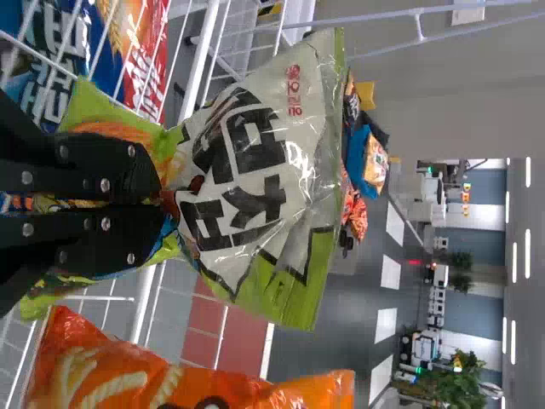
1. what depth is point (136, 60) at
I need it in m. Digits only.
0.315
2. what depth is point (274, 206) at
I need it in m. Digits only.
0.145
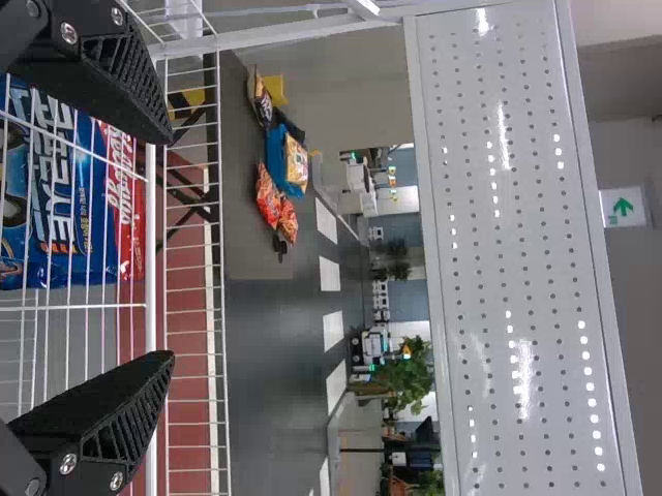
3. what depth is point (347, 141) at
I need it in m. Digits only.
2.249
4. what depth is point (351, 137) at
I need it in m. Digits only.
2.210
